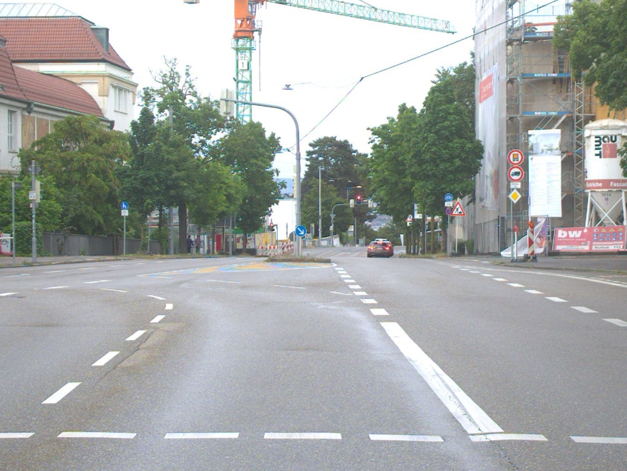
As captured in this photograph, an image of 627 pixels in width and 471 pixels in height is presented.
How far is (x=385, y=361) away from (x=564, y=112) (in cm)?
6164

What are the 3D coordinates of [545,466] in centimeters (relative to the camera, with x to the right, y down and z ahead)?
(143, 141, 893)

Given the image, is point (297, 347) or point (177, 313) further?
point (177, 313)

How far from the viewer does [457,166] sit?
75.6 metres

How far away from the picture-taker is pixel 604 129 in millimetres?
70892

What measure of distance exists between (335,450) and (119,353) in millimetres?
6870

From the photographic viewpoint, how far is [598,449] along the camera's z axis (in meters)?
9.59

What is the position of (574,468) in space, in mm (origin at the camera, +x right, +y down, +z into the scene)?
(1571, 1393, 8715)

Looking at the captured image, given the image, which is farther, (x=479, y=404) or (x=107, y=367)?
(x=107, y=367)

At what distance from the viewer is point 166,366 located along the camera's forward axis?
14468mm

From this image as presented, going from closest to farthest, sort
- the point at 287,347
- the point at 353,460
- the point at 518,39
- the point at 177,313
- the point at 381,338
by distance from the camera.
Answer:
the point at 353,460, the point at 287,347, the point at 381,338, the point at 177,313, the point at 518,39

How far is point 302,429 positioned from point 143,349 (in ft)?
21.7

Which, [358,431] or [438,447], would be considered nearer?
[438,447]

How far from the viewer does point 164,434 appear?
32.8 ft

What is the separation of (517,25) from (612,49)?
20.1 metres

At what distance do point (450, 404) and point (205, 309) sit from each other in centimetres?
1193

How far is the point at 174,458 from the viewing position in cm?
905

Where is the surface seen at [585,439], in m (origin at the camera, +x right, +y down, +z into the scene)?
(1.90, 1.41, 10.09)

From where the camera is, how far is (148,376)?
44.5ft

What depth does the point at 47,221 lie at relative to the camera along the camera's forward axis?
65.2 meters

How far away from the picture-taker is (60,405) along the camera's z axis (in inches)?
457

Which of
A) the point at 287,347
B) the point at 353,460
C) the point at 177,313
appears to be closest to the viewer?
the point at 353,460

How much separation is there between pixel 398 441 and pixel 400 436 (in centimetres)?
26
